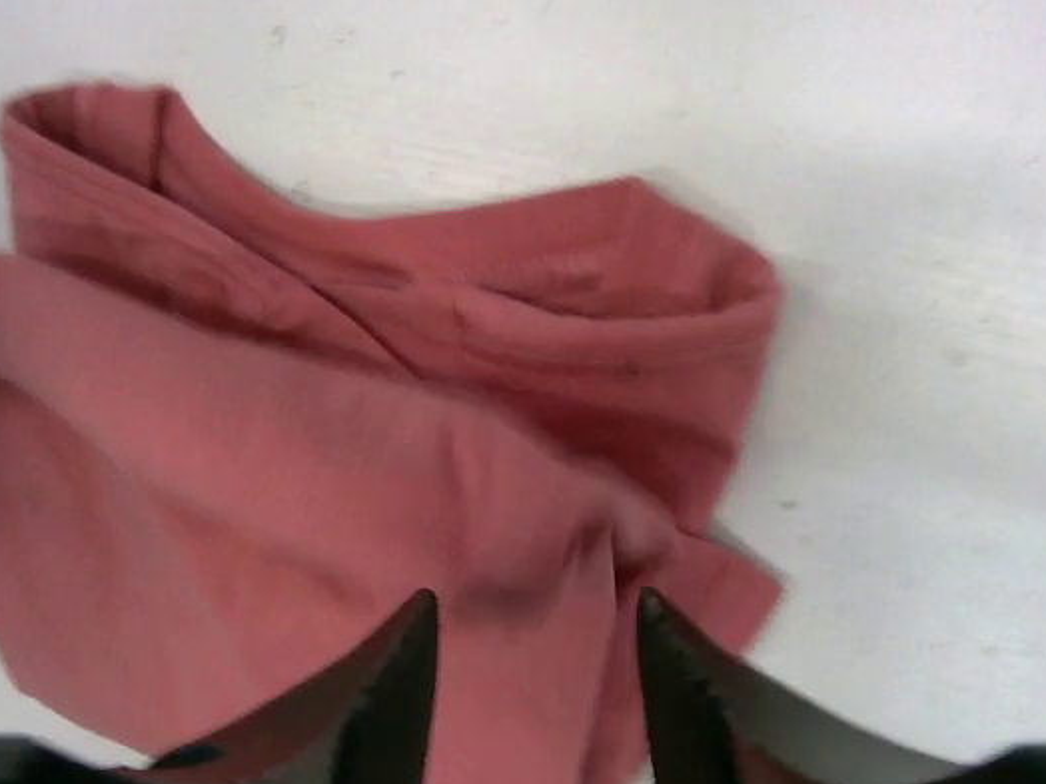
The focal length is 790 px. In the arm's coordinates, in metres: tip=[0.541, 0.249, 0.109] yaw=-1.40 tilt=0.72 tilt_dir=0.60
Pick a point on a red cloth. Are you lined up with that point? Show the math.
Red cloth: at (254, 415)
Where the gripper would land if lowered straight down: (621, 504)
Gap right in the image ~ -0.095 m
Gap up in the image ~ 0.022 m
Image right, in the arm's axes = (cos(yaw), sin(yaw)) = (cos(-1.40), sin(-1.40)) = (0.170, -0.985)
Image up, in the arm's axes = (-sin(yaw), cos(yaw)) = (0.985, 0.170)
Move = gap right * image right + gap up * image up = -0.095 * (0.170, -0.985) + 0.022 * (0.985, 0.170) = (0.006, 0.097) m
Target = tip + move = (0.541, 0.249) + (0.006, 0.097) = (0.547, 0.346) m
Length of the move = sqrt(0.006**2 + 0.097**2) = 0.097 m
Lined up (within 0.02 m)? 0.097 >= 0.02, so no
